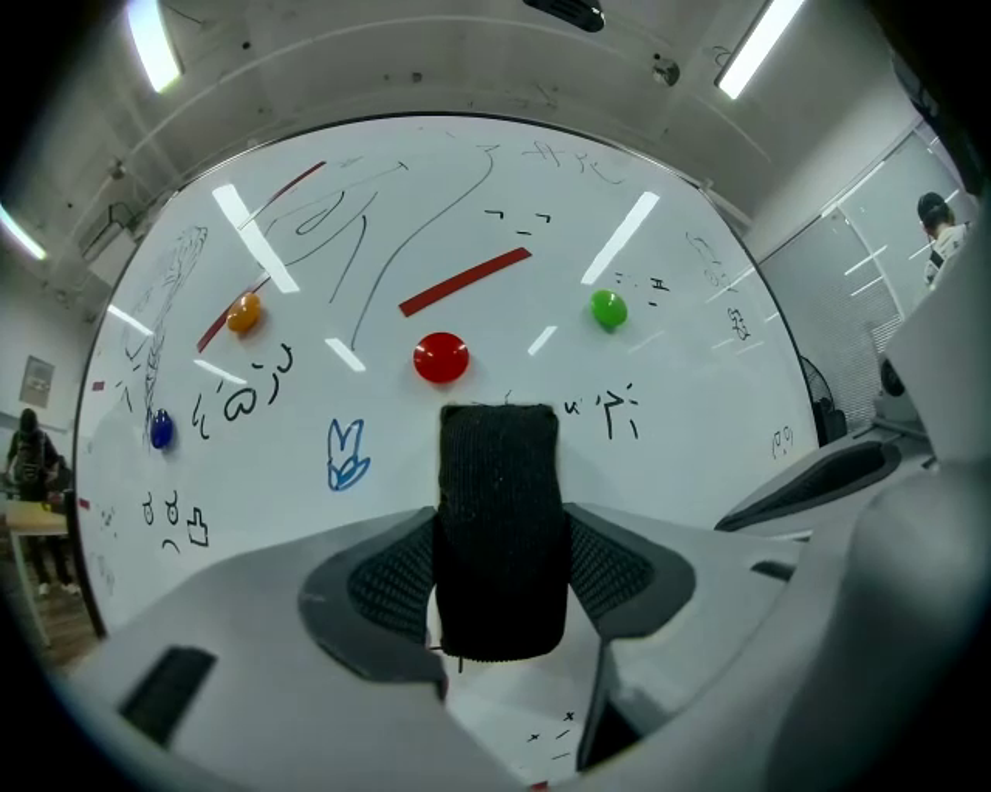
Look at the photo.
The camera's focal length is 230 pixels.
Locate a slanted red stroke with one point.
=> [465, 283]
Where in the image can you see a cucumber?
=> Cucumber not visible
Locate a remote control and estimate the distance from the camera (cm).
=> Not found
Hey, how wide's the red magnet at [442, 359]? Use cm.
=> 2.9 cm
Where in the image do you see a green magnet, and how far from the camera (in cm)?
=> [607, 310], 14.9 cm
